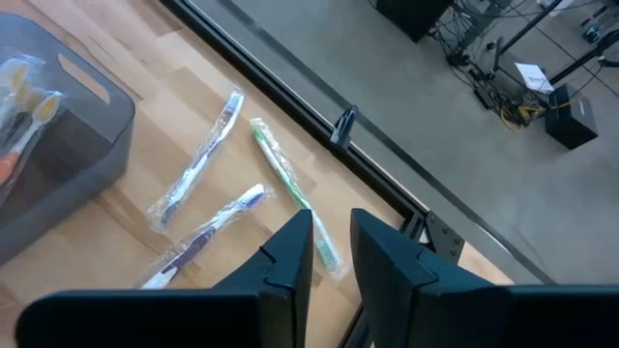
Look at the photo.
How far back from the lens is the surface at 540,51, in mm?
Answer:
3167
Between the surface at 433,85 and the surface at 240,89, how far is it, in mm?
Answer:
2193
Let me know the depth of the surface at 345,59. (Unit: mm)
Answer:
2043
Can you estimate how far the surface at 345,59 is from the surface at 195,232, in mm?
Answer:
1945
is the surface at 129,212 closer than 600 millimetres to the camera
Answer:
Yes
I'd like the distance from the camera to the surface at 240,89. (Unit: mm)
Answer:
410
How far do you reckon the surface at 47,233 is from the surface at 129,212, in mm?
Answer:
60
